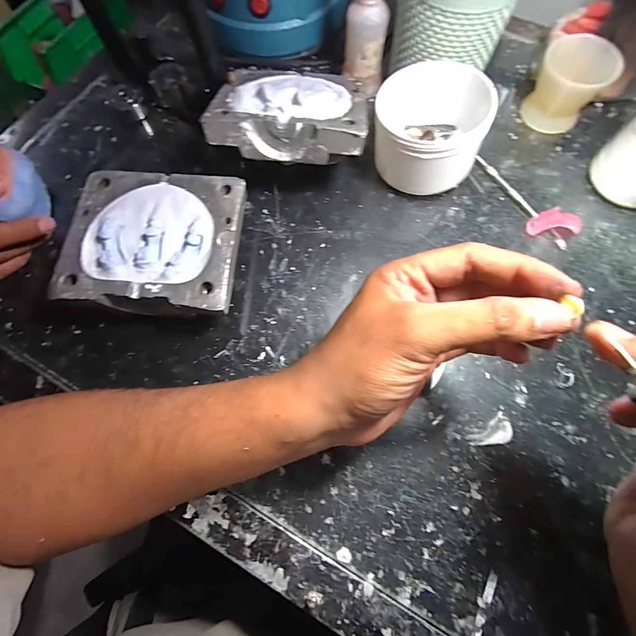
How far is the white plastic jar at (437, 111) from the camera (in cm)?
29.6
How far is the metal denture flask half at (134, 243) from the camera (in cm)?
27.2
